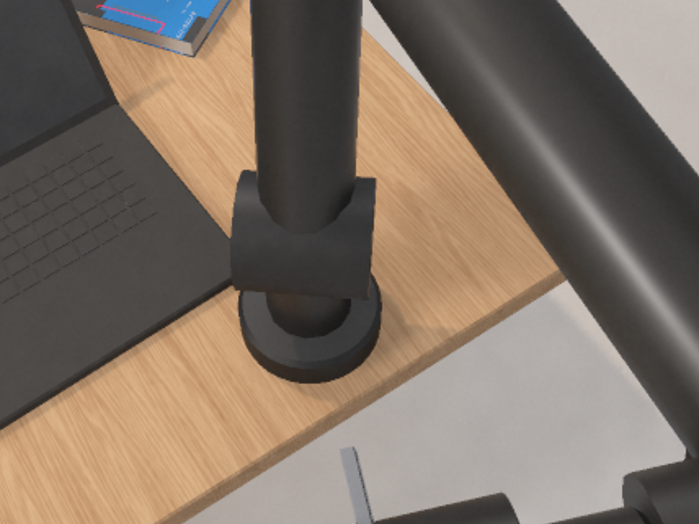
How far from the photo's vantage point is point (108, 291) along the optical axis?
80.7 centimetres

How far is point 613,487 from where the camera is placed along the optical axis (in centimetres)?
143.6

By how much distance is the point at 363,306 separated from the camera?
2.546ft

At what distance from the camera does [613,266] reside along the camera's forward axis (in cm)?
39.2

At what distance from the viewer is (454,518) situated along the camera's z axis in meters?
0.369

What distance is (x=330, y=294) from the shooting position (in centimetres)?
68.6

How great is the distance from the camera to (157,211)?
0.848 meters

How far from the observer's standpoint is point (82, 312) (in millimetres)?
796
